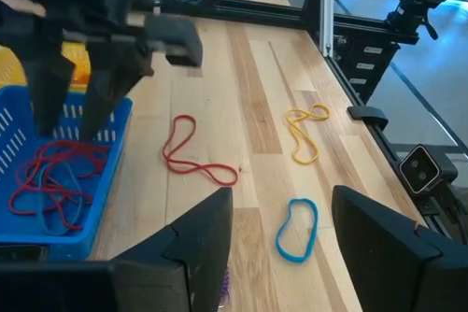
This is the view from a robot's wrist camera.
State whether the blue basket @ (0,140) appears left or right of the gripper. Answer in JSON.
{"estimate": "left"}
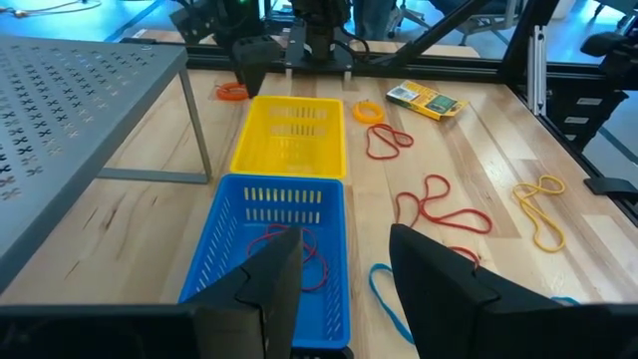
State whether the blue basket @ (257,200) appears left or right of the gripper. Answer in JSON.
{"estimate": "left"}
